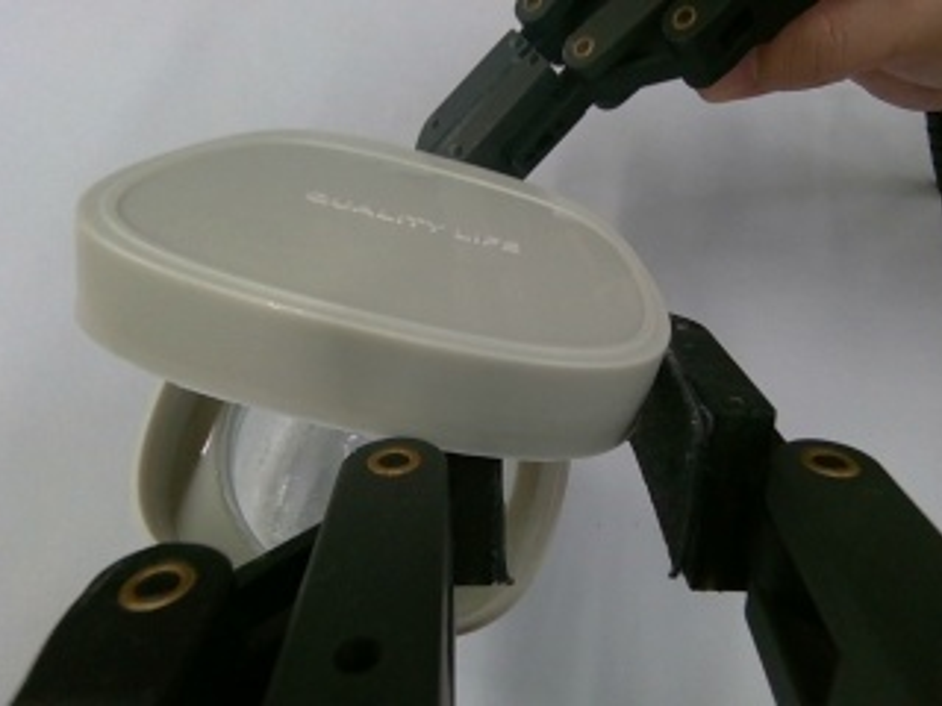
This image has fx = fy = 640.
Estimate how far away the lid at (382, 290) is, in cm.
8.2
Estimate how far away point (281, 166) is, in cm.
10.4
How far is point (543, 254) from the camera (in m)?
0.107
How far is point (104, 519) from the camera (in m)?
0.192
